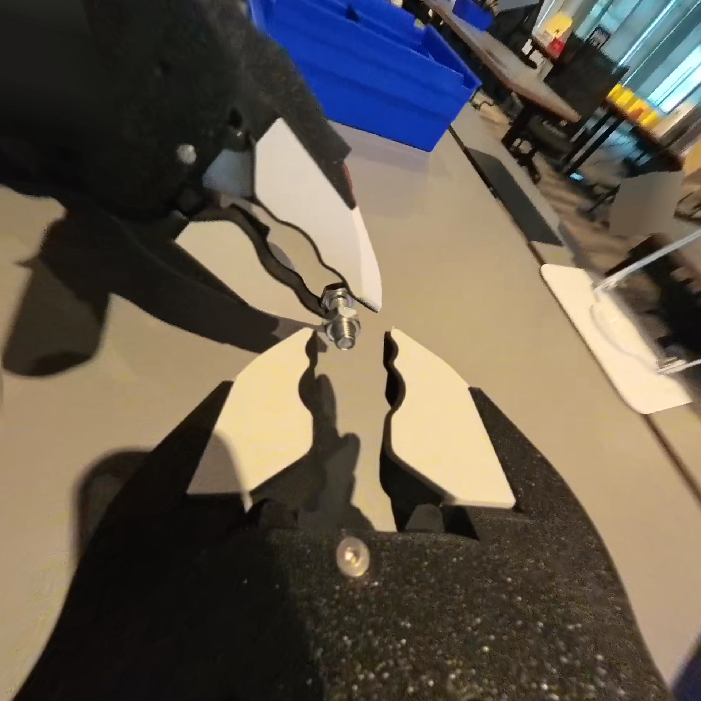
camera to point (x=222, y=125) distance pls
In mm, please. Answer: Point (x=222, y=125) appears at a camera distance of 103 millimeters.
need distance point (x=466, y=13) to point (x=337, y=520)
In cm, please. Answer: In the real scene, point (x=466, y=13) and point (x=337, y=520) are separated by 375.8 centimeters, point to point.
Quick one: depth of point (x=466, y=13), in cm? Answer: The depth of point (x=466, y=13) is 241.1 centimeters.
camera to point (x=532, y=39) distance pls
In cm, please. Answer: The camera is separated from point (x=532, y=39) by 370.1 centimeters.
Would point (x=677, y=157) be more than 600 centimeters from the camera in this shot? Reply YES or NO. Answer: NO
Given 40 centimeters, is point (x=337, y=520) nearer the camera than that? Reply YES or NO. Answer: YES
